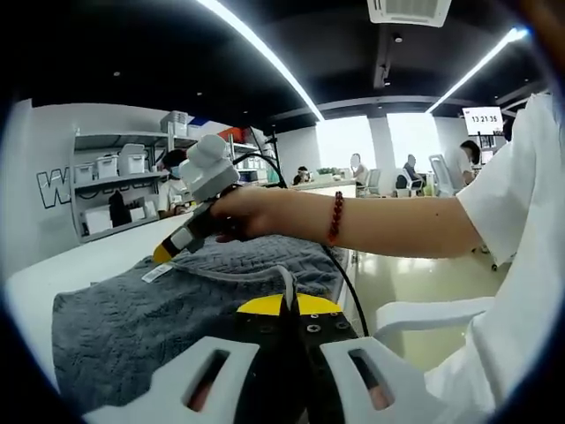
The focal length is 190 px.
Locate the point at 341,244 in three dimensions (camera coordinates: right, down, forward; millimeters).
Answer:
(60, 35, 192)

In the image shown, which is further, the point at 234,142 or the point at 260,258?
the point at 234,142

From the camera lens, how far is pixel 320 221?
194 mm

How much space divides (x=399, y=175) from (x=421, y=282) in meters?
4.194

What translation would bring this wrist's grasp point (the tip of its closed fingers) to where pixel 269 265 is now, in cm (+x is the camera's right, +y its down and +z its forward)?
(-2.0, 2.5, 12.9)

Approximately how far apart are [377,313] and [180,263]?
356 mm

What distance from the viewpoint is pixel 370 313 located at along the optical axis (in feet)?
3.897

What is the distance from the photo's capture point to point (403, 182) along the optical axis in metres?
4.393

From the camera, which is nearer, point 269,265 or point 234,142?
point 269,265

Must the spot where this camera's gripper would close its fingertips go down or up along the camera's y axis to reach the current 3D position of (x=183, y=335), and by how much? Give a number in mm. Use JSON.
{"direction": "down", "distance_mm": 52}

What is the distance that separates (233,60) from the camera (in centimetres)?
209.8

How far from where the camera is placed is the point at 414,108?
399.9 cm

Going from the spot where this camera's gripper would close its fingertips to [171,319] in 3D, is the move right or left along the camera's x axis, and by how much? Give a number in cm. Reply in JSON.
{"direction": "left", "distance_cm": 10.5}

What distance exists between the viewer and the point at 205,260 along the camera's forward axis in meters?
0.297

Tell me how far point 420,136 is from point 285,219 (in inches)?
252.25

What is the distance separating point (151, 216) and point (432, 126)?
291.75 inches

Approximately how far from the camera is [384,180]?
512.0cm

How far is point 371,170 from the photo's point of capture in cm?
336.8

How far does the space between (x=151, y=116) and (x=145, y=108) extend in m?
0.211

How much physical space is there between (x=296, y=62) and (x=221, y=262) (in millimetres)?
3535

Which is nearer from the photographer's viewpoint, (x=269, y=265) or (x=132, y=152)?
(x=269, y=265)

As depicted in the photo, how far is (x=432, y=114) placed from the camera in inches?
157.90

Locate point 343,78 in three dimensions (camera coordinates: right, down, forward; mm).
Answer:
(1258, -2881, 3117)

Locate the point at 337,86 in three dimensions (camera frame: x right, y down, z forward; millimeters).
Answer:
(1211, -2917, 3491)

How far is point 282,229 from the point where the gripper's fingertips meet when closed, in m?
0.091

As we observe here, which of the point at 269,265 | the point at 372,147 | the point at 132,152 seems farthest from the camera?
the point at 372,147

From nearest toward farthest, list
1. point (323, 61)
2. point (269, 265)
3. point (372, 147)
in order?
point (269, 265) → point (323, 61) → point (372, 147)
